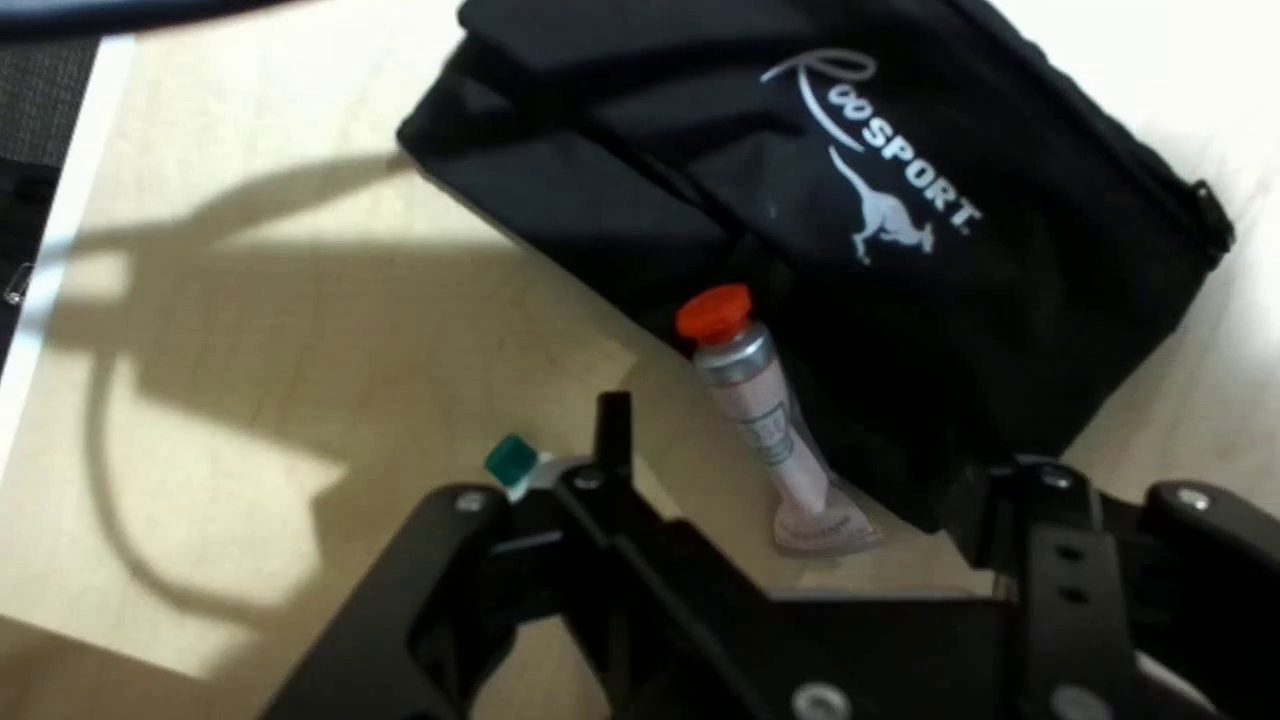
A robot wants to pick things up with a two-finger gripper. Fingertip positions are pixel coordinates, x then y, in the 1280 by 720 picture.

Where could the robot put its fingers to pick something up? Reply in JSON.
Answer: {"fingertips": [[659, 416], [823, 296]]}

